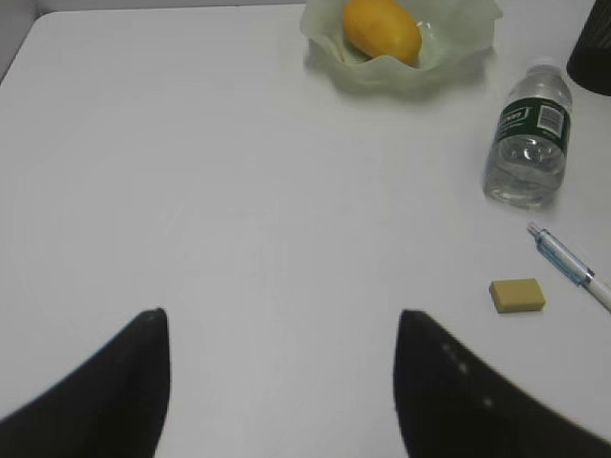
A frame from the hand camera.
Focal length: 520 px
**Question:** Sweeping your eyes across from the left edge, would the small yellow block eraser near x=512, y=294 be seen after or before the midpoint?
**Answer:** after

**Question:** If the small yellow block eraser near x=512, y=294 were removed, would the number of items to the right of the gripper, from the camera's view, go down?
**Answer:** yes

